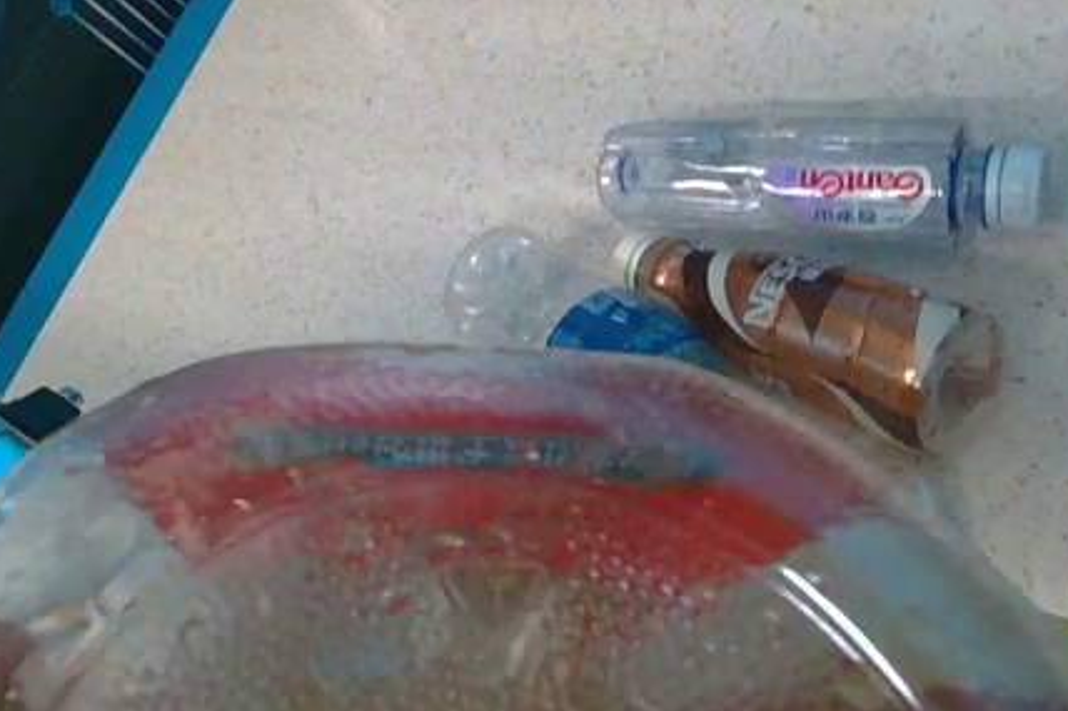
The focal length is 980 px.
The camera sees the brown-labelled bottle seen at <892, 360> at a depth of 13.2 inches.
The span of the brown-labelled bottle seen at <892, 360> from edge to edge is 2.0 inches.
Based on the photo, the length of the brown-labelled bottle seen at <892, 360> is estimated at 6.4 inches.
